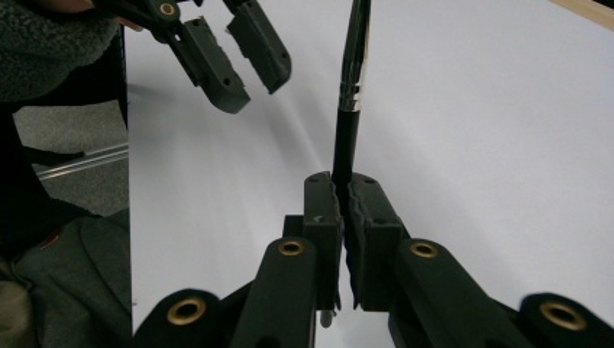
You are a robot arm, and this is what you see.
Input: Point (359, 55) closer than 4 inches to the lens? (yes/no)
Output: yes
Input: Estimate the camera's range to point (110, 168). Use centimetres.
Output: roughly 104 centimetres
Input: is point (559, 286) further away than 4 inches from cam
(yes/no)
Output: yes
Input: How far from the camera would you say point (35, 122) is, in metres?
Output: roughly 1.19 metres
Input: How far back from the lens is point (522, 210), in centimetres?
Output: roughly 20 centimetres
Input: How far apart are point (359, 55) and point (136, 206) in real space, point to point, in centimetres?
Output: roughly 20 centimetres
